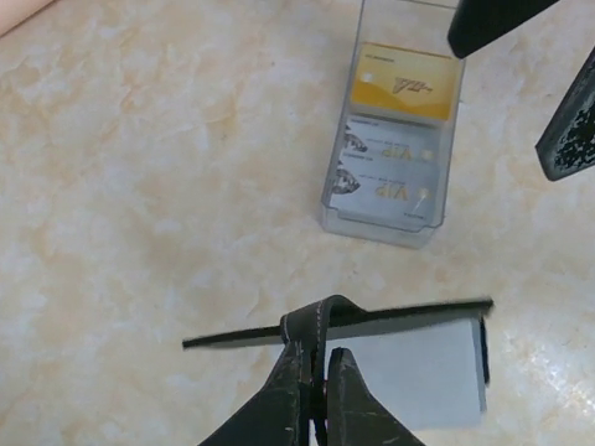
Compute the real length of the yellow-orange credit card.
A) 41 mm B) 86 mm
B)
